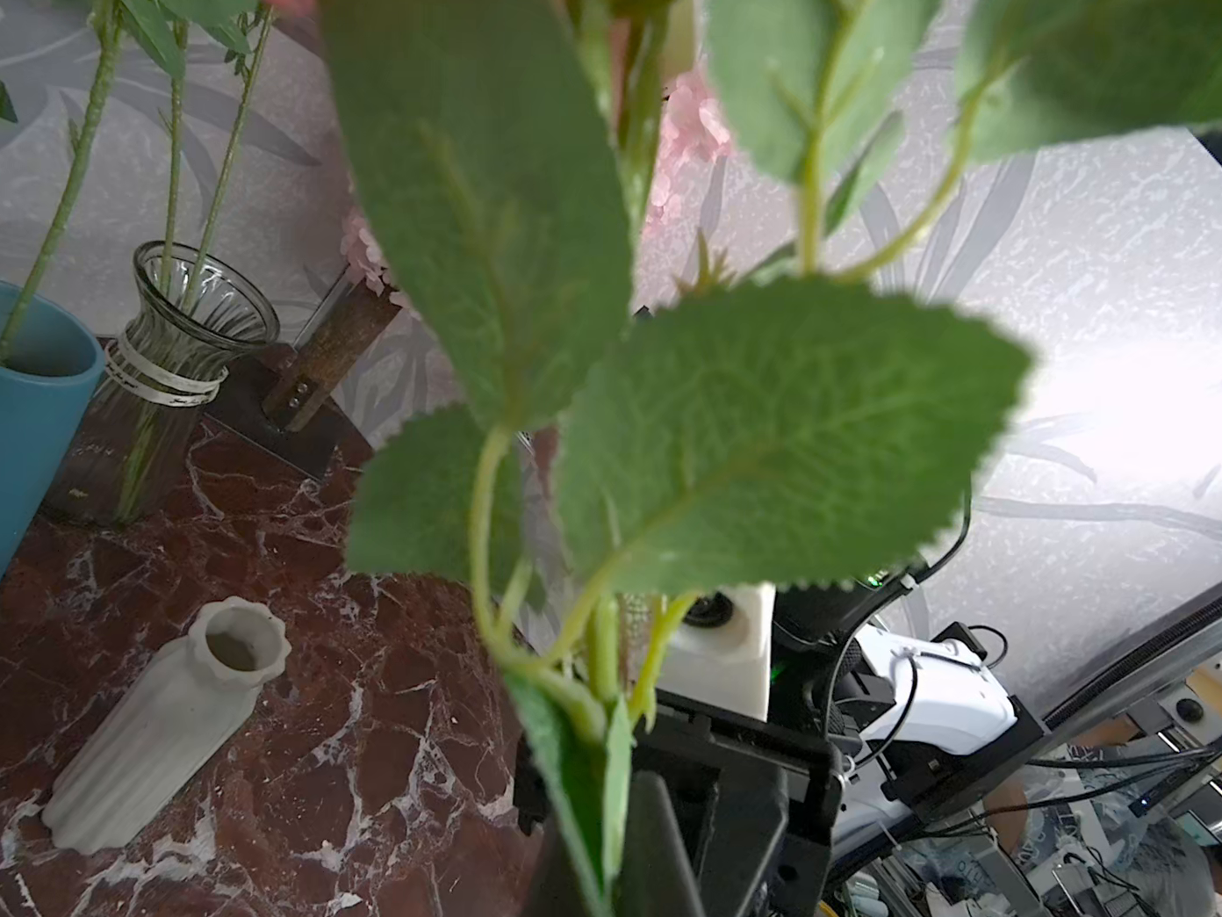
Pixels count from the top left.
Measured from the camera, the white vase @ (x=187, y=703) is 12.3 inches away.
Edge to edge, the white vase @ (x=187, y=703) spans 2.1 inches.
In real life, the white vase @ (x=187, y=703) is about 7.3 inches long.
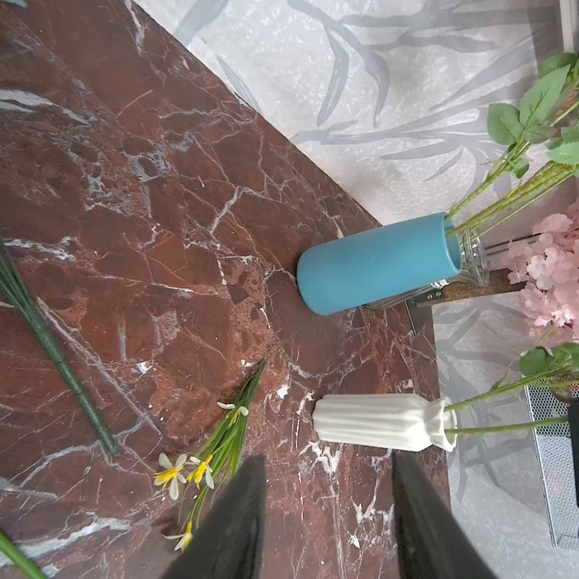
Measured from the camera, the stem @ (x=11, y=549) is 8.0 inches away.
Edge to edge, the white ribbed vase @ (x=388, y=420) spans 2.4 inches.
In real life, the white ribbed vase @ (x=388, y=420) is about 7.0 inches long.
